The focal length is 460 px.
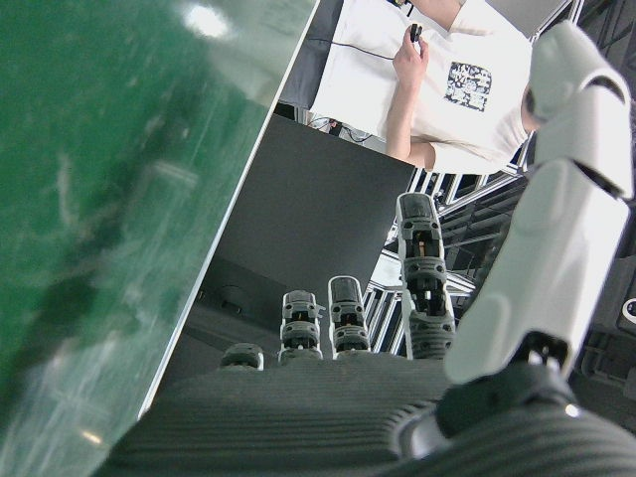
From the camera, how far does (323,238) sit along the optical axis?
1.973 feet

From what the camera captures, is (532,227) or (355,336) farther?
(355,336)

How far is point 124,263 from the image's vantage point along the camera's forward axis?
0.124 meters

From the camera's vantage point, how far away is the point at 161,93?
10.2 centimetres

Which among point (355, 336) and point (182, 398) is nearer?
point (182, 398)

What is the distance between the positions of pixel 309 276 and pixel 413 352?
434 millimetres

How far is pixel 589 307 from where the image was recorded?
0.218 feet

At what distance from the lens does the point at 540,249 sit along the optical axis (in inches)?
2.70

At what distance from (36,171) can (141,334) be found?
123 millimetres

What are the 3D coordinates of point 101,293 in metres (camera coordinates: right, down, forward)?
(-0.055, 0.013, 0.116)

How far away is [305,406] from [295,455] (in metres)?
0.010

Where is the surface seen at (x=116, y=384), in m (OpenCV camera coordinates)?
(-0.074, 0.052, 0.168)

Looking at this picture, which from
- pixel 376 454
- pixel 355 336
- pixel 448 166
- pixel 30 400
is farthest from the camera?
pixel 448 166

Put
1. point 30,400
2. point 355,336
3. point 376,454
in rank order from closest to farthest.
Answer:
point 376,454 → point 30,400 → point 355,336

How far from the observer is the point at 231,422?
7.2 cm

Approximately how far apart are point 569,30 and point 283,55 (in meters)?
0.189

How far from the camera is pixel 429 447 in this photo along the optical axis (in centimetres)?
6.9

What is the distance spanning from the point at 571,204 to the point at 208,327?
0.495 meters

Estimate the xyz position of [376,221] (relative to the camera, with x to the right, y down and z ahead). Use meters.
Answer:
(0.074, -0.027, 0.598)

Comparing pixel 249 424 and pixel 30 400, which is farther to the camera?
pixel 30 400

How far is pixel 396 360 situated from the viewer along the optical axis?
0.095 metres

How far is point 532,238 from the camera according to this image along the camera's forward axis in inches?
2.76

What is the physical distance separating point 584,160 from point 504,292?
24mm
